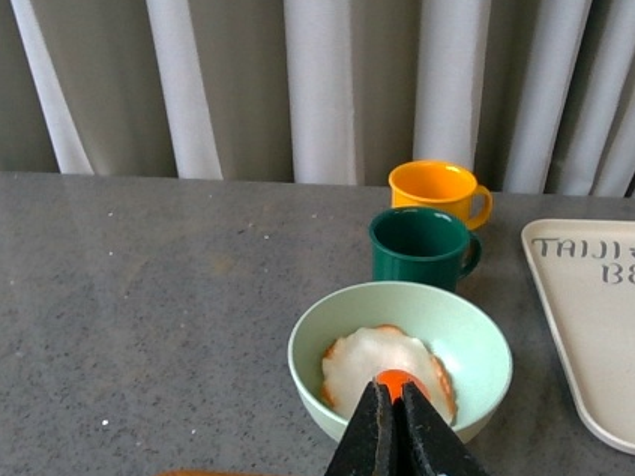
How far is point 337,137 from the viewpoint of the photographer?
0.614m

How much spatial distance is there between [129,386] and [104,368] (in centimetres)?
2.8

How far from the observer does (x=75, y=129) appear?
2.065 ft

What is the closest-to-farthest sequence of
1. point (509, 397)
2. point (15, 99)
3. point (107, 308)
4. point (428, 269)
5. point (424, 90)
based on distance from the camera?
point (509, 397), point (428, 269), point (107, 308), point (424, 90), point (15, 99)

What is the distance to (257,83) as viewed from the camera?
632 millimetres

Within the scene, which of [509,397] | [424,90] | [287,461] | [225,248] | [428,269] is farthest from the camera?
[424,90]

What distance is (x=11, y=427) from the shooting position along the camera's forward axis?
1.217ft

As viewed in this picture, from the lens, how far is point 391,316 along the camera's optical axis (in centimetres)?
40.5

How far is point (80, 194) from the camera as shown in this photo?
63.9cm

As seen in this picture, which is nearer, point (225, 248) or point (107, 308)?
point (107, 308)

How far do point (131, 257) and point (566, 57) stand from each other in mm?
429

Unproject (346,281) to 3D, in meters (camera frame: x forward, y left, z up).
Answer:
(0.497, -0.024, -0.037)

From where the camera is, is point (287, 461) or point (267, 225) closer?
point (287, 461)

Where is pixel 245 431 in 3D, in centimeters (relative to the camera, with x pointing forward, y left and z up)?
(36.4, 4.4, -12.0)

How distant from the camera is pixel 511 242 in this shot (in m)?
0.546

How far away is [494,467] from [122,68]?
52.5 centimetres

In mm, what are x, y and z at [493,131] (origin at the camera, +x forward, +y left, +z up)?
(629, -184, 111)

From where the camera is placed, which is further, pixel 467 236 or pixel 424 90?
pixel 424 90

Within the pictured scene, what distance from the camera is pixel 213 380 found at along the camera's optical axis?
40.2 centimetres

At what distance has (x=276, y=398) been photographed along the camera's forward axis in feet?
1.271

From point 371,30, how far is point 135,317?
1.093ft

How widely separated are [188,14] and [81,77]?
140mm

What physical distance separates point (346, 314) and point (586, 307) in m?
0.204
